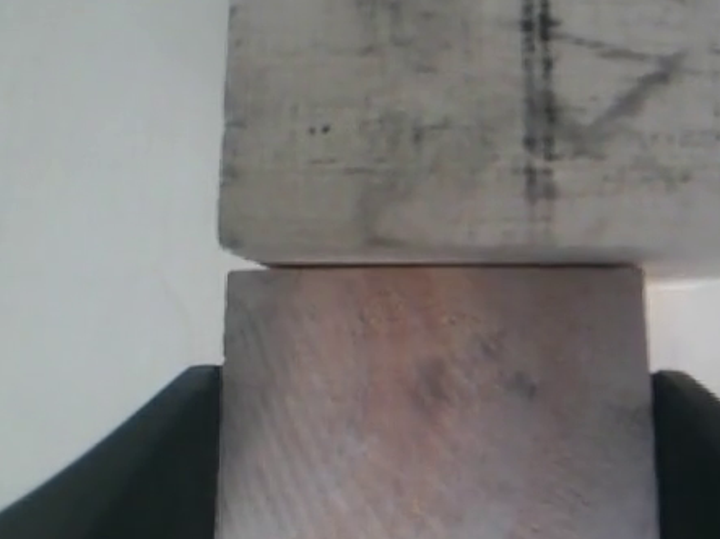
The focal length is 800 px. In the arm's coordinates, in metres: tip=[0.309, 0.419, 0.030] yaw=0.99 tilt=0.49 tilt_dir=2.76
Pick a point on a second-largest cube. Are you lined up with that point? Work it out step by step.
Second-largest cube: at (436, 448)
Spot straight below the gripper: (450, 385)
Error right in the image ≈ 0.003 m
Error up in the image ≈ -0.001 m
Image right, in the arm's axes = (cos(yaw), sin(yaw)) = (cos(0.99), sin(0.99)) = (0.549, 0.836)
Image up, in the arm's axes = (-sin(yaw), cos(yaw)) = (-0.836, 0.549)
Move = error right * image right + error up * image up = 0.003 * (0.549, 0.836) + (-0.001) * (-0.836, 0.549) = (0.002, 0.002) m
Target = tip + move = (0.309, 0.419) + (0.002, 0.002) = (0.311, 0.421) m
Length of the move = sqrt(0.002^2 + 0.002^2) = 0.003 m
Lined up (within 0.02 m)? 0.003 < 0.02, so yes
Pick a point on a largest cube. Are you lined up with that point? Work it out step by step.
Largest cube: at (542, 43)
Spot straight below the gripper: (450, 385)
Error right in the image ≈ 0.015 m
Error up in the image ≈ 0.050 m
Image right, in the arm's axes = (cos(yaw), sin(yaw)) = (cos(0.99), sin(0.99)) = (0.549, 0.836)
Image up, in the arm's axes = (-sin(yaw), cos(yaw)) = (-0.836, 0.549)
Move = error right * image right + error up * image up = 0.015 * (0.549, 0.836) + 0.050 * (-0.836, 0.549) = (-0.034, 0.040) m
Target = tip + move = (0.309, 0.419) + (-0.034, 0.040) = (0.275, 0.459) m
Length of the move = sqrt((-0.034)^2 + 0.040^2) = 0.052 m
Lined up (within 0.02 m)? 0.052 >= 0.02, so no
